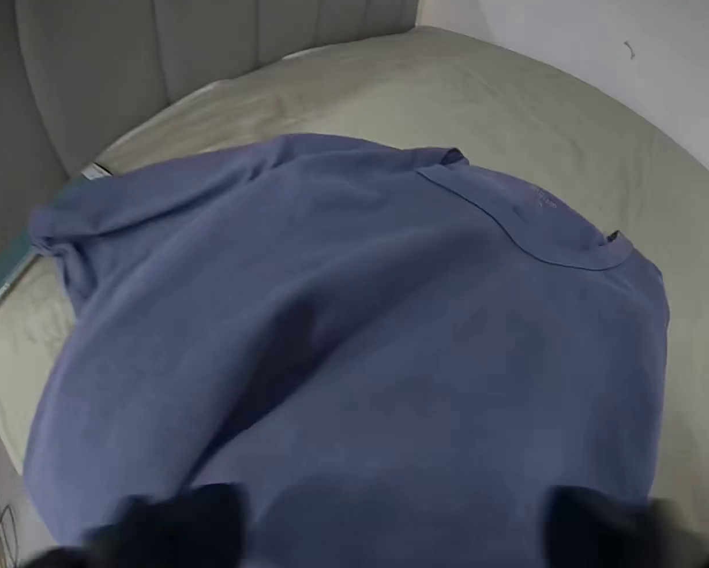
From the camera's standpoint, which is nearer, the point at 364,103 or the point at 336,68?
the point at 364,103

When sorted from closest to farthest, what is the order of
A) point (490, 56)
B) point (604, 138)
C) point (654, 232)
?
point (654, 232)
point (604, 138)
point (490, 56)

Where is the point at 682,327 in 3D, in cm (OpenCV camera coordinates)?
(23.8, 2.0, 15.7)

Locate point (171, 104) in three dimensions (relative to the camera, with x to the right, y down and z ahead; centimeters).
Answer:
(-22.3, -22.4, 32.8)

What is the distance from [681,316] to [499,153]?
19.5 centimetres

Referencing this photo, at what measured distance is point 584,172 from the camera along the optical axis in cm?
24.5

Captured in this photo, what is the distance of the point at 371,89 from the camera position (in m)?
0.30

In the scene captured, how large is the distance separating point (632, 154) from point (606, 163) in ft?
0.34

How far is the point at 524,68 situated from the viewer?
43.6 cm

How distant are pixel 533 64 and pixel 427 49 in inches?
8.78

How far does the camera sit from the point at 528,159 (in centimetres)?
24.4

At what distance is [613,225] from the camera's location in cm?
20.5

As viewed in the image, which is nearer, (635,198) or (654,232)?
(654,232)

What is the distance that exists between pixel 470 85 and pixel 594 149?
0.528ft

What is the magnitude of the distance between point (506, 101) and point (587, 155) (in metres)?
0.11

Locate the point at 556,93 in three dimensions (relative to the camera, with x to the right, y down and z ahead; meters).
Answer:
(0.282, -0.298, 0.378)

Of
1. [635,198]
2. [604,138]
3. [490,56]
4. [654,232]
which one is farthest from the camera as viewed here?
[490,56]

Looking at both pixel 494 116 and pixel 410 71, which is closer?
pixel 494 116

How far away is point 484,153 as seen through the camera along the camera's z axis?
0.787 feet

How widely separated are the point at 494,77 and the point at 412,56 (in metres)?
0.12

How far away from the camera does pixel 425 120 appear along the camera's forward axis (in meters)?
0.27

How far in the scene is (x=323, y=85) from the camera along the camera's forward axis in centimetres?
31.0

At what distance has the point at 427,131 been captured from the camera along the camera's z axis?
253 millimetres
